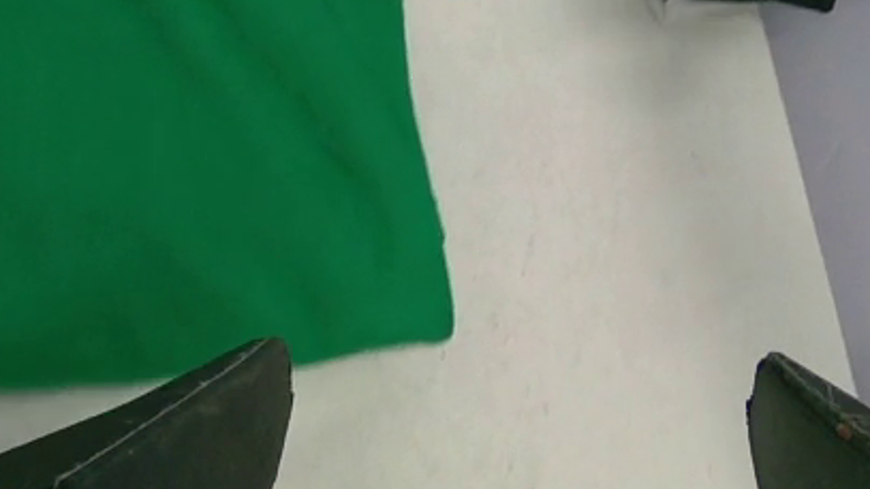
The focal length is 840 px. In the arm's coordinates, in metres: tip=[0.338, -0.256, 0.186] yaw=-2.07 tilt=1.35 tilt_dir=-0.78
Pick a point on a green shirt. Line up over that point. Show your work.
Green shirt: at (144, 146)
Spot straight below the gripper: (102, 435)
Offset right in the image ≈ -0.019 m (as if seen from straight overhead; perspective puts the point's pixel right of the landing spot)
Offset up in the image ≈ 0.079 m
Image right, in the arm's axes = (cos(yaw), sin(yaw)) = (cos(-2.07), sin(-2.07)) = (-0.479, -0.878)
Image up, in the arm's axes = (-sin(yaw), cos(yaw)) = (0.878, -0.479)
Move = offset right * image right + offset up * image up = -0.019 * (-0.479, -0.878) + 0.079 * (0.878, -0.479) = (0.078, -0.021) m
Goal = tip + move = (0.338, -0.256) + (0.078, -0.021) = (0.416, -0.277) m
Distance to move = sqrt(0.078^2 + (-0.021)^2) = 0.081 m
Lined up before the move (within 0.02 m)? 0.081 >= 0.02, so no
